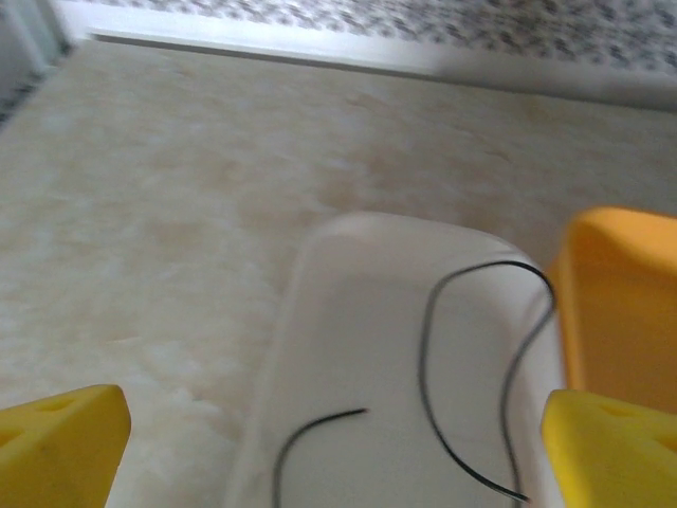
The correct sideways move for the gripper to avoid the white tray at (349, 319) is to the left.
In camera directions, the white tray at (349, 319) must be moved to the orange tub at (624, 307) by 0.22 metres to the right, 0.01 metres up and 0.02 metres forward.
